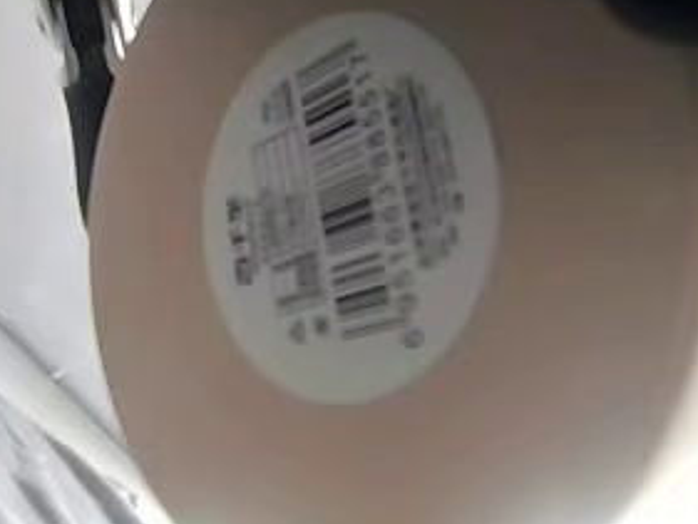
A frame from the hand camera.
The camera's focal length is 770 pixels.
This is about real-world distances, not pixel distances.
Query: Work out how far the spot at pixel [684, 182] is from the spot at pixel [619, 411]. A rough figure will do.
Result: 2 centimetres.
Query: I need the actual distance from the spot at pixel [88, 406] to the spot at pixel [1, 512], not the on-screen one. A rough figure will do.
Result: 51 centimetres.
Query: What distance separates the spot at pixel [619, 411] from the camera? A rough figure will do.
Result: 7 centimetres.
